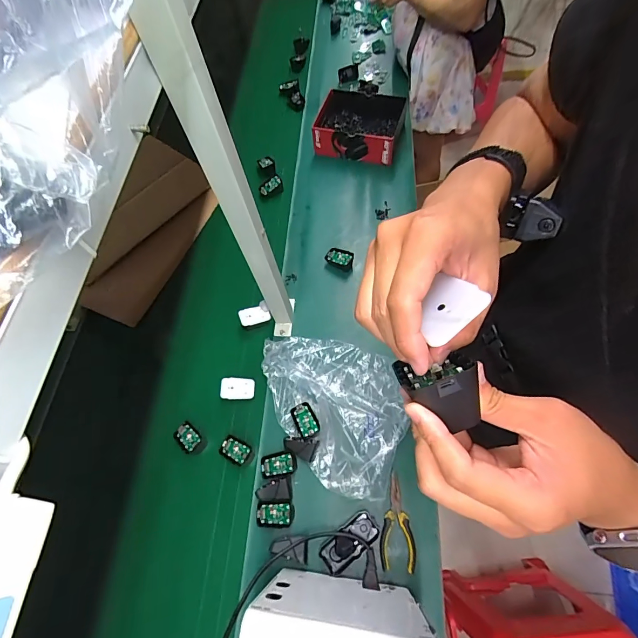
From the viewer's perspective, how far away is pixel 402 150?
104.3cm

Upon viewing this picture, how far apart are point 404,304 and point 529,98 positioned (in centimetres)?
31.4

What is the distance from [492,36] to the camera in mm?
1067

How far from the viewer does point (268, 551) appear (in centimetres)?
62.4

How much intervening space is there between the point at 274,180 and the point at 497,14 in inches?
31.14

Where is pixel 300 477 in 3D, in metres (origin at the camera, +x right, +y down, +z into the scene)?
(-0.035, 0.312, 0.708)

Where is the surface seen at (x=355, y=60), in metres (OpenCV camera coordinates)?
(0.130, -0.925, 1.290)

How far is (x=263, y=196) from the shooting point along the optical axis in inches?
40.20

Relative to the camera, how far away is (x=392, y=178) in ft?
3.36

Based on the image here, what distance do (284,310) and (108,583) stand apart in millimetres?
571

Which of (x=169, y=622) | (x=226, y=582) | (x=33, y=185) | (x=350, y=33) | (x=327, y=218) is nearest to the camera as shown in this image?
(x=33, y=185)

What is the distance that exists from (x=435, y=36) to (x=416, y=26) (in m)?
0.09

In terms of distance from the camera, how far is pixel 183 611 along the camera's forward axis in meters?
0.61

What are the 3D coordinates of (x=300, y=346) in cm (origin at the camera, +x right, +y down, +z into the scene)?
(-4.2, 6.1, 80.5)

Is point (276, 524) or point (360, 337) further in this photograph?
point (360, 337)

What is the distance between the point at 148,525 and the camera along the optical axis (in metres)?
0.65

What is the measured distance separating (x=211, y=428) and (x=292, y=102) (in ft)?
3.44

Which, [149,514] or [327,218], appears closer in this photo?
[149,514]

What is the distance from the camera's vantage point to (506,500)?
185mm

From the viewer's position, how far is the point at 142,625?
579mm

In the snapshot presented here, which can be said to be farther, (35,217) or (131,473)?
(131,473)

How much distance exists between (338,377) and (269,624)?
43.6 centimetres

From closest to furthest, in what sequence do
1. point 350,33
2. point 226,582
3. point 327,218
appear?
point 226,582 → point 327,218 → point 350,33
